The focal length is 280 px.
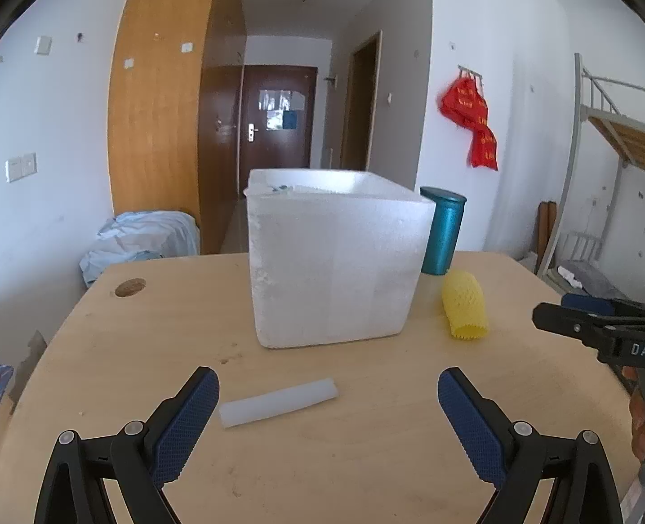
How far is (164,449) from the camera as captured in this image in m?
0.057

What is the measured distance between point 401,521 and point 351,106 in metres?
3.089

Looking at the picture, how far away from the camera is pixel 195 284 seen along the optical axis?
0.394 meters

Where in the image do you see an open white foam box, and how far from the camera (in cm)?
(334, 264), 25.0 cm

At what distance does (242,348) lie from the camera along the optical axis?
28.2 centimetres

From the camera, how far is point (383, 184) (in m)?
0.335

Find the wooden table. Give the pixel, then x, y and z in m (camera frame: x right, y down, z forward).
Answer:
[326,464], at (0.003, 0.152, 0.168)

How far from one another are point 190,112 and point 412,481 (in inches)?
65.72

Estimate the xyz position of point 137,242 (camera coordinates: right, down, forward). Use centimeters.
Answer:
(-88.1, -11.6, 110.6)

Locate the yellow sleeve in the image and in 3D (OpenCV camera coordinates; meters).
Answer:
(464, 304), at (0.186, 0.052, 0.324)

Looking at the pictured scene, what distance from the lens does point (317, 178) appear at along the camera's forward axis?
0.373 m

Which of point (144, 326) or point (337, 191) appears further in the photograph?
point (337, 191)

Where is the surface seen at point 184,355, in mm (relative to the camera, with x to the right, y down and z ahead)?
(-150, 97, 260)

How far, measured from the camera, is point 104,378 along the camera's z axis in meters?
0.208

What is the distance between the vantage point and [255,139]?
11.874ft

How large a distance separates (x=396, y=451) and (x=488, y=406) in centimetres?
14.9

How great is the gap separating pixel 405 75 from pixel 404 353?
1.934 m

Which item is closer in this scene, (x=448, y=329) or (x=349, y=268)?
(x=349, y=268)

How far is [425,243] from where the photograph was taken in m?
0.263

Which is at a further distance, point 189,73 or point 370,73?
point 370,73

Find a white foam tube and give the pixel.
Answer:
(279, 403)
